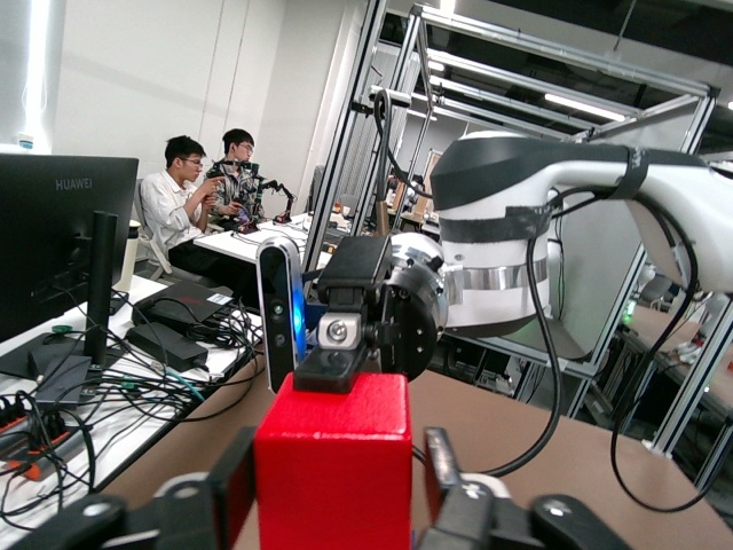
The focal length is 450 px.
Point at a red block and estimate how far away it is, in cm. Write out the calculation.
Pixel: (332, 453)
Endpoints: (255, 461), (410, 461)
Span in the image = 410 - 255 = 155 px
Actual span ≈ 4.7 cm
Depth = focal length * actual span / span in the image = 450 * 4.7 / 155 = 13.6 cm
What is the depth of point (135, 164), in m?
1.063
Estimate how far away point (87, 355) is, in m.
0.896
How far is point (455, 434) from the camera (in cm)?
110.7
